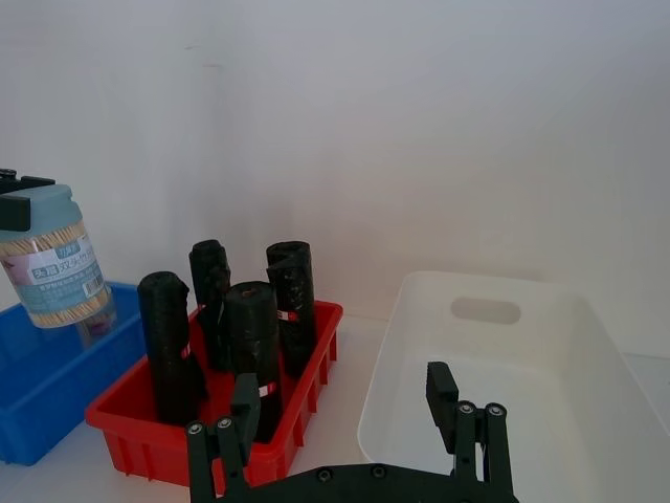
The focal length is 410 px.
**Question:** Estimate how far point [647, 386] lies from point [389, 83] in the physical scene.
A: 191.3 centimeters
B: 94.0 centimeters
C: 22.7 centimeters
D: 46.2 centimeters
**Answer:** D

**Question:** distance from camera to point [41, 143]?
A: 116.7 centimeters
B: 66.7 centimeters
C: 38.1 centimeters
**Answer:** B

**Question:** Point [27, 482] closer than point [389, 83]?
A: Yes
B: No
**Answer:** A

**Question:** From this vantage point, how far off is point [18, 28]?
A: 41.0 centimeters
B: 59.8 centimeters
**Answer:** B

